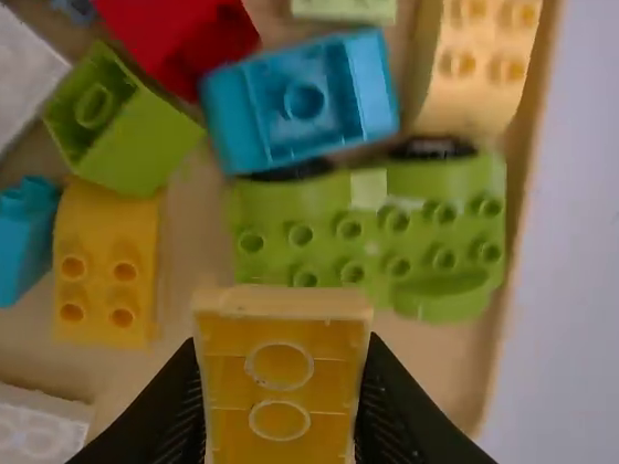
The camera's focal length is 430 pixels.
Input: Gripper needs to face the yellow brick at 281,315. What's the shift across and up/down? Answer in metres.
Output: left by 0.000 / up by 0.024
